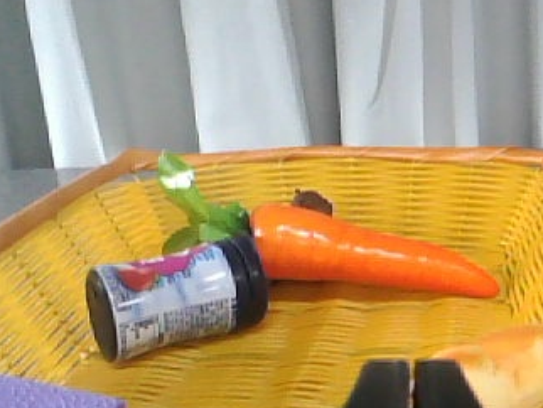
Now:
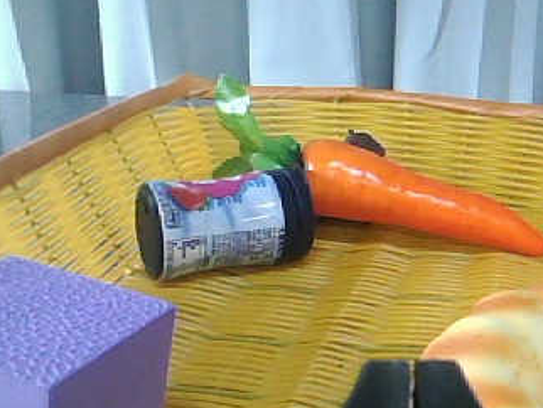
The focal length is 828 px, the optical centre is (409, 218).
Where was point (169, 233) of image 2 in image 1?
[120, 316]
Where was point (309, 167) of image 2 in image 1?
[257, 234]
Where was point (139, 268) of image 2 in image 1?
[94, 351]
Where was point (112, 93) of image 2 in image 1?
[60, 165]
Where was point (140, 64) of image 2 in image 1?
[86, 134]
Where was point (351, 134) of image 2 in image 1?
[298, 193]
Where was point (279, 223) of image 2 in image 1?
[230, 293]
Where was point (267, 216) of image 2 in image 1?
[218, 288]
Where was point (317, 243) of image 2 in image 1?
[273, 305]
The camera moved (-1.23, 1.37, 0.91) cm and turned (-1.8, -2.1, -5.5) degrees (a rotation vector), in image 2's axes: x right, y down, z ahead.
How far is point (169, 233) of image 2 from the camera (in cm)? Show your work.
In image 1: (120, 316)
Lens distortion: small
With the camera's turn undone = (120, 316) rotated by (1.8, 2.1, 5.5) degrees = (148, 262)
Shift in y = 262 − 233 = 29 px
Pixels from centre = 262 − 218 = 44 px
Depth = (focal length × move down − pixels from centre × move ahead) ÷ shift = (828 × 1.37 − 44 × 0.91) ÷ 29 = (1134.36 − 40.04) ÷ 29 = 1094.32 ÷ 29 = 37.7 cm
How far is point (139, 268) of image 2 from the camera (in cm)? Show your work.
In image 1: (94, 351)
Lens distortion: small
With the camera's turn undone = (94, 351) rotated by (1.8, 2.1, 5.5) degrees = (120, 294)
Shift in y = 294 − 268 = 26 px
Pixels from centre = 294 − 218 = 76 px
Depth = (focal length × move down − pixels from centre × move ahead) ÷ shift = (828 × 1.37 − 76 × 0.91) ÷ 26 = (1134.36 − 69.16) ÷ 26 = 1065.2 ÷ 26 = 41.0 cm
